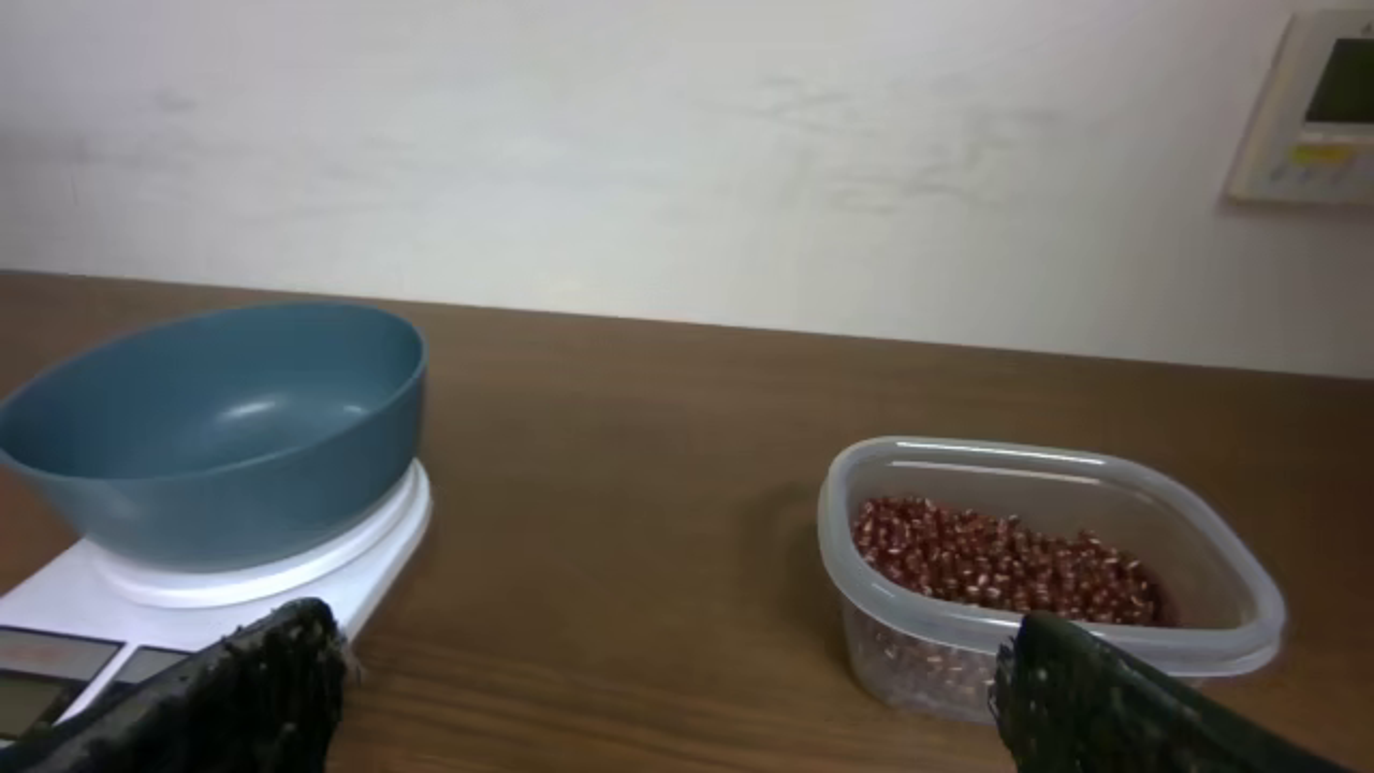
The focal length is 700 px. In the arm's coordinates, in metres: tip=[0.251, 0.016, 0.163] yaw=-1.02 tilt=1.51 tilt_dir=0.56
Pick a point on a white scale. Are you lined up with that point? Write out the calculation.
White scale: pixel (108, 619)
Where the gripper would land if it went straight down: below the image
Offset right in the image ≈ -0.242 m
Offset up in the image ≈ 0.141 m
Image right, in the arm's axes = (cos(yaw), sin(yaw)) = (cos(-1.02), sin(-1.02)) = (0.523, -0.852)
Image up, in the arm's axes = (-sin(yaw), cos(yaw)) = (0.852, 0.523)
Move = offset right × image right + offset up × image up = -0.242 × (0.523, -0.852) + 0.141 × (0.852, 0.523) = (-0.006, 0.280) m
Target = tip + move = (0.251, 0.016) + (-0.006, 0.280) = (0.245, 0.296) m
Length of the move = √((-0.006)² + 0.280²) = 0.280 m
Lined up (within 0.02 m)? 0.280 ≥ 0.02, so no
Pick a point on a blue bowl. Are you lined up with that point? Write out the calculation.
Blue bowl: pixel (211, 441)
Where the gripper would land if it went straight down: below the image
Offset right in the image ≈ -0.253 m
Offset up in the image ≈ 0.241 m
Image right, in the arm's axes = (cos(yaw), sin(yaw)) = (cos(-1.02), sin(-1.02)) = (0.523, -0.852)
Image up, in the arm's axes = (-sin(yaw), cos(yaw)) = (0.852, 0.523)
Move = offset right × image right + offset up × image up = -0.253 × (0.523, -0.852) + 0.241 × (0.852, 0.523) = (0.073, 0.342) m
Target = tip + move = (0.251, 0.016) + (0.073, 0.342) = (0.324, 0.358) m
Length of the move = √(0.073² + 0.342²) = 0.350 m
Lined up (within 0.02 m)? 0.350 ≥ 0.02, so no
